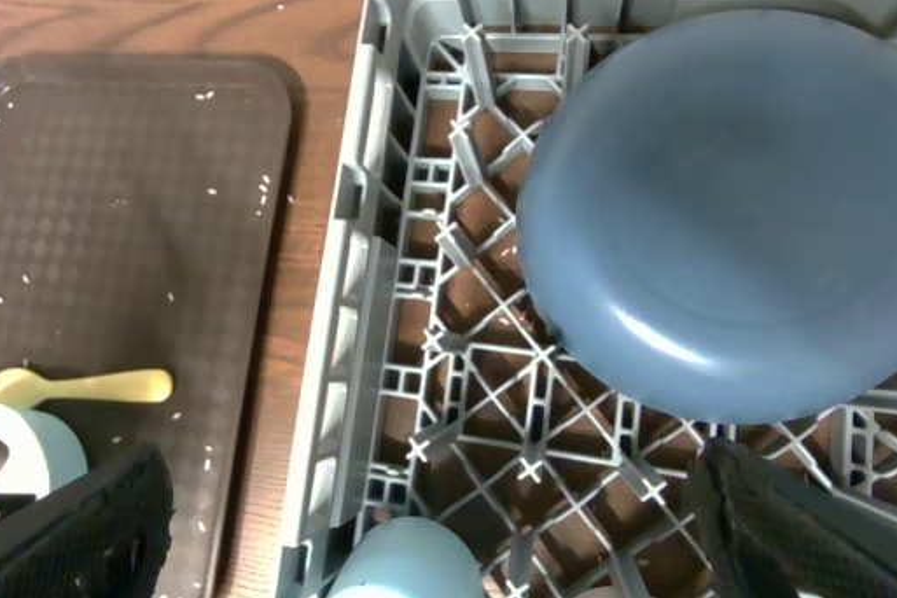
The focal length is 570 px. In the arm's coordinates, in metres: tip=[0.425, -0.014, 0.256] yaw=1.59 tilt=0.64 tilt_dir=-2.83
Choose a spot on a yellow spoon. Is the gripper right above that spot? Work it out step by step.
Yellow spoon: pixel (20, 389)
Where the gripper would land: (511, 418)
Gap right in the picture ≈ -0.364 m
Gap up in the picture ≈ 0.015 m
Picture right, in the arm's axes = (cos(yaw), sin(yaw)) = (cos(1.59), sin(1.59)) = (-0.019, 1.000)
Picture up, in the arm's axes = (-sin(yaw), cos(yaw)) = (-1.000, -0.019)
Move = gap right × picture right + gap up × picture up = -0.364 × (-0.019, 1.000) + 0.015 × (-1.000, -0.019) = (-0.008, -0.364) m
Target = tip + move = (0.425, -0.014) + (-0.008, -0.364) = (0.417, -0.378) m
Distance to move = √((-0.008)² + (-0.364)²) = 0.364 m
Lined up (within 0.02 m)? 0.364 ≥ 0.02, so no
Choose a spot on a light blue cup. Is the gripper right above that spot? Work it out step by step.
Light blue cup: pixel (413, 563)
Where the gripper would land: (511, 418)
Gap right in the picture ≈ -0.040 m
Gap up in the picture ≈ -0.061 m
Picture right, in the arm's axes = (cos(yaw), sin(yaw)) = (cos(1.59), sin(1.59)) = (-0.019, 1.000)
Picture up, in the arm's axes = (-sin(yaw), cos(yaw)) = (-1.000, -0.019)
Move = gap right × picture right + gap up × picture up = -0.040 × (-0.019, 1.000) + (-0.061) × (-1.000, -0.019) = (0.062, -0.039) m
Target = tip + move = (0.425, -0.014) + (0.062, -0.039) = (0.487, -0.053) m
Distance to move = √(0.062² + (-0.039)²) = 0.073 m
Lined up (within 0.02 m)? 0.073 ≥ 0.02, so no
